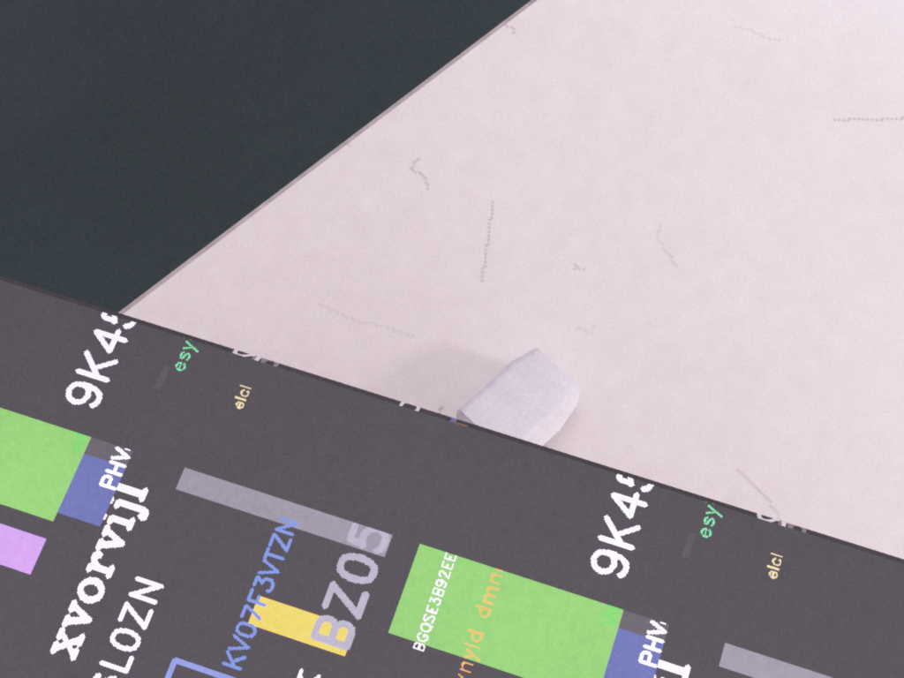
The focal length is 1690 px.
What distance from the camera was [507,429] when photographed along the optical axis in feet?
1.124

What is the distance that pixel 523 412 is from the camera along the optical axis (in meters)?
0.344

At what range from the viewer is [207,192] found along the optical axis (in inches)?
32.74

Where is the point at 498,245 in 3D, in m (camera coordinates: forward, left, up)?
(0.375, -0.010, 0.021)

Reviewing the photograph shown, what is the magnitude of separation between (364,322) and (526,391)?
4.3cm

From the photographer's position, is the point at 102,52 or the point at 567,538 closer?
the point at 567,538

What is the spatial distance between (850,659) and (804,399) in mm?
194

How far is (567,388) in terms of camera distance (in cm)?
34.7

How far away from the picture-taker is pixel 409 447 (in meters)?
0.180

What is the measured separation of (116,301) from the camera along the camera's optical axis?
0.846m

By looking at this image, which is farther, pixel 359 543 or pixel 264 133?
pixel 264 133

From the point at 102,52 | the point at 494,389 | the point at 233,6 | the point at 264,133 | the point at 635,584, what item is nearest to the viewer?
the point at 635,584

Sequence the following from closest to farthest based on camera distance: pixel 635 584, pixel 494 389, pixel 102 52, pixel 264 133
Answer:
pixel 635 584 < pixel 494 389 < pixel 102 52 < pixel 264 133

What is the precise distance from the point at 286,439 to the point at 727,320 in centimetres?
20.4

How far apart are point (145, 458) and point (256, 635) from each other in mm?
23

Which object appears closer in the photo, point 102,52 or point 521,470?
point 521,470

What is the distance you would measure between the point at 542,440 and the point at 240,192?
20.84 inches

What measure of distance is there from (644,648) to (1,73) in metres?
0.531

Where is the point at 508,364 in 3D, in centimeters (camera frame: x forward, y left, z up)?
(35.0, -1.2, -0.5)

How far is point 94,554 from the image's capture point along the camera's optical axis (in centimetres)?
17.5

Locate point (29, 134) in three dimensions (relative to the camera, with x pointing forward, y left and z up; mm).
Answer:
(690, 172, 83)

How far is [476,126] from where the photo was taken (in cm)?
38.8

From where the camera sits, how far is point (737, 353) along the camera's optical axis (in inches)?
14.38
